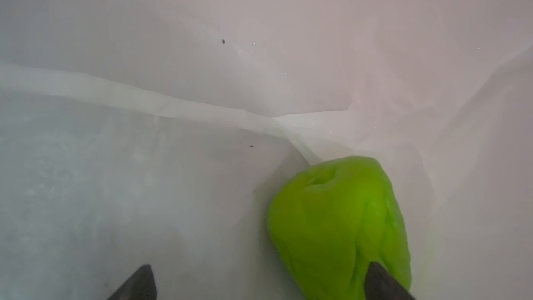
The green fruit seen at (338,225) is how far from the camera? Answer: 0.122 m or so.
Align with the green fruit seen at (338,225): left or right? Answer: Right!
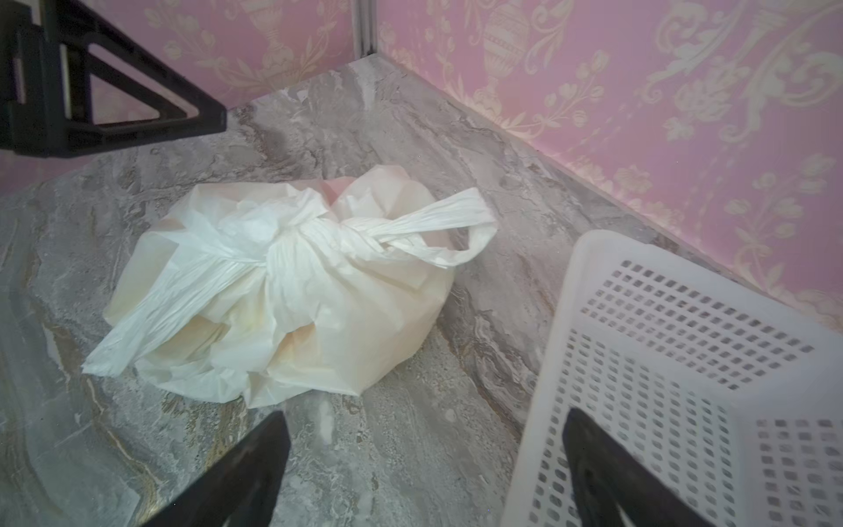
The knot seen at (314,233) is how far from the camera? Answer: 0.192 m or so.
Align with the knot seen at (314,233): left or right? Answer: Left!
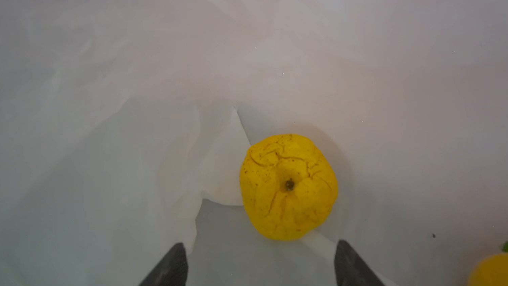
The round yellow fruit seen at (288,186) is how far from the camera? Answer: 0.157 m or so.
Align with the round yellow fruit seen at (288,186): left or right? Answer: Right!
